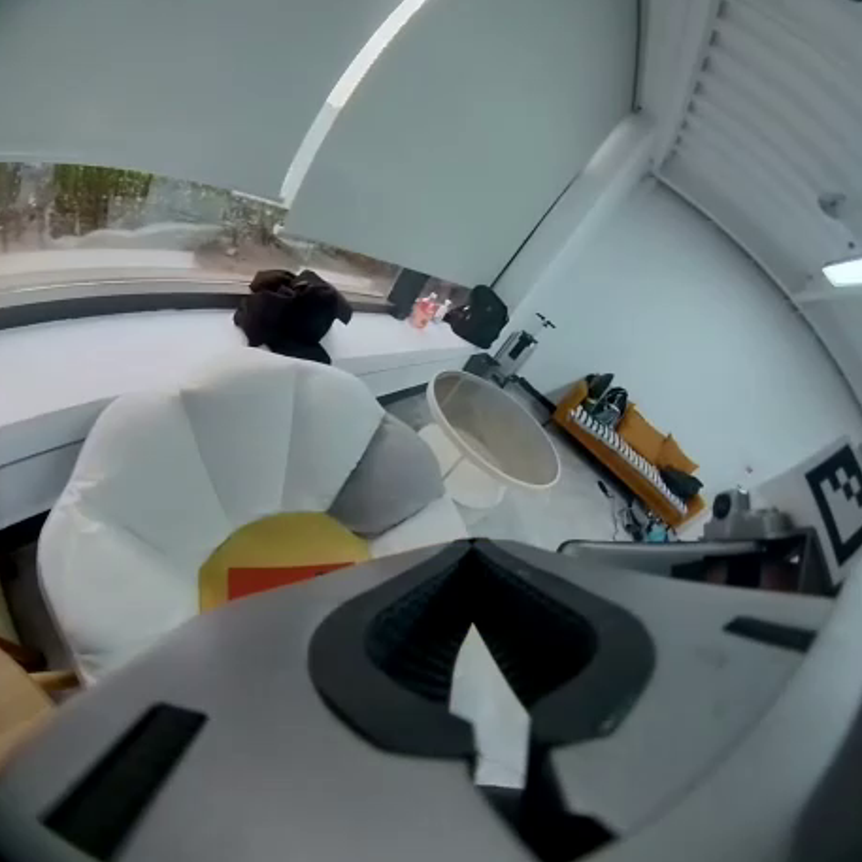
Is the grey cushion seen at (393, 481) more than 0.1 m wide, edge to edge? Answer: Yes
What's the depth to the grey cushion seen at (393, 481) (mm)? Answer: Roughly 685 mm
